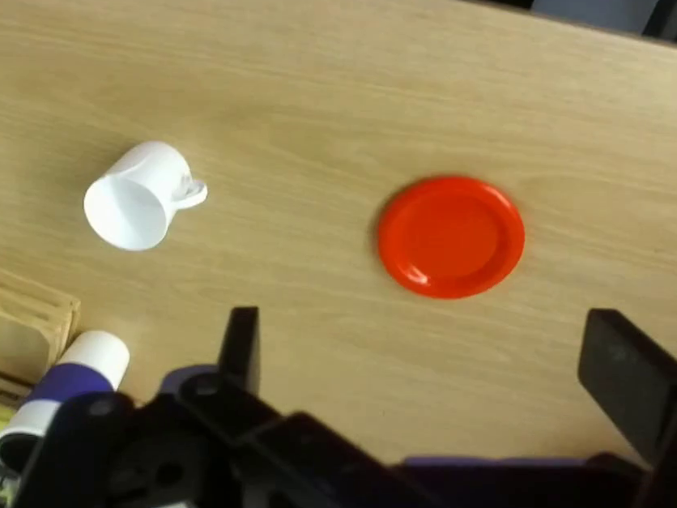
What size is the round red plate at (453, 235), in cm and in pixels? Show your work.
Physical size ≈ 13.4 cm
Edges: (378, 237), (524, 237)
Size in pixels = 524 - 378 = 146 px
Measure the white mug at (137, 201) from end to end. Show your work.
Physical size ≈ 10.0 cm
Edges: (100, 236), (184, 160)
Size in pixels = √((184 - 100)² + (236 - 160)²) = 113 px
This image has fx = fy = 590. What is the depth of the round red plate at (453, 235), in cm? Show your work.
Distance = focal length · physical size / size in pixels = 590 · 13.4 / 146 = 54.2 cm
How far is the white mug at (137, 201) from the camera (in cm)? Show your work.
Distance = focal length · physical size / size in pixels = 590 · 10.0 / 113 = 52.2 cm
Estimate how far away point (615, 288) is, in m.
0.579
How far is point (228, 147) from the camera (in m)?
0.540
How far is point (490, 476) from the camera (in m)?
0.094
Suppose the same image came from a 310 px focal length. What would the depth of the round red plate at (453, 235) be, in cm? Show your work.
Distance = focal length · physical size / size in pixels = 310 · 13.4 / 146 = 28.5 cm
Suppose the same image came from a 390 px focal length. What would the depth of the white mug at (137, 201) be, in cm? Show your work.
Distance = focal length · physical size / size in pixels = 390 · 10.0 / 113 = 34.5 cm
